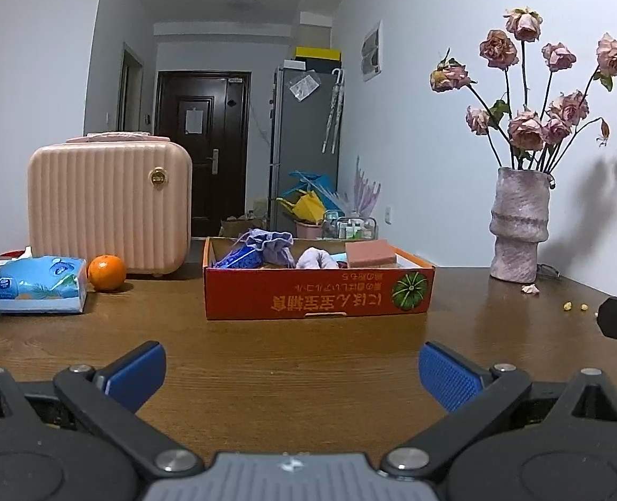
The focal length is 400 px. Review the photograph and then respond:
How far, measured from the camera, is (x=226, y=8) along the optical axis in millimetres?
3756

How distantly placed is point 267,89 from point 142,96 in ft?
5.176

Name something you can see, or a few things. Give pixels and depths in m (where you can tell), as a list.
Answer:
- tissue pack (38,285): 0.441 m
- pale cloth roll (317,259)
- lilac pouch (272,245): 0.546 m
- pink sponge (370,253): 0.596 m
- orange box (317,298): 0.534 m

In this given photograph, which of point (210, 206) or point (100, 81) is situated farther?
point (210, 206)

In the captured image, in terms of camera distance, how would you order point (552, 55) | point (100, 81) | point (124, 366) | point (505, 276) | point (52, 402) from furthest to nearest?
point (100, 81) > point (505, 276) > point (552, 55) > point (124, 366) > point (52, 402)

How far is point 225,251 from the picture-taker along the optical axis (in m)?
0.712

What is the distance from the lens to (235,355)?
42.0 cm

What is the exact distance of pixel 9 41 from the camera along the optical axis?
2.142 metres

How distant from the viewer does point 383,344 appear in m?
0.470

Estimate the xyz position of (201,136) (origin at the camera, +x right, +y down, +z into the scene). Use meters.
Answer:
(-1.327, -1.427, 4.721)

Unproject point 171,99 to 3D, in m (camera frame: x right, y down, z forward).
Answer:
(-1.709, -1.902, 4.544)

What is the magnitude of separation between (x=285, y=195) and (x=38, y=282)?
2728 millimetres

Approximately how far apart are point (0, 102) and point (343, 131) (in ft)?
9.251

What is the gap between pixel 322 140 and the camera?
3.254 metres

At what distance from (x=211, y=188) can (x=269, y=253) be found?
454.5 cm

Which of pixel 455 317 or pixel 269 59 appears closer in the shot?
pixel 455 317

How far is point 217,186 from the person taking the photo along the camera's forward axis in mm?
4888

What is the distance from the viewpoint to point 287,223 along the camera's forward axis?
3346 millimetres
